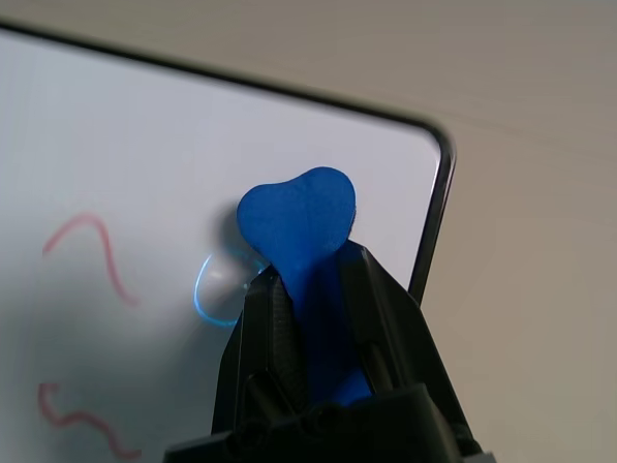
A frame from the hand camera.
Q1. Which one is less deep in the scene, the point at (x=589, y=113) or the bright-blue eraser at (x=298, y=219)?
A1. the bright-blue eraser at (x=298, y=219)

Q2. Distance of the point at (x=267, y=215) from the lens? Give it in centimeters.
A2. ~12.9 centimeters

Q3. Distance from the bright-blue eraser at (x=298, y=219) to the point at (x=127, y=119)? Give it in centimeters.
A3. ~8.9 centimeters

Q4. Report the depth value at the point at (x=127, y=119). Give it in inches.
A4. ~6.5 inches

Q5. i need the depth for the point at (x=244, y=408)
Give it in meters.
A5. ~0.083 meters

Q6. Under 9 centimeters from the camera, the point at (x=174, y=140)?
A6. no

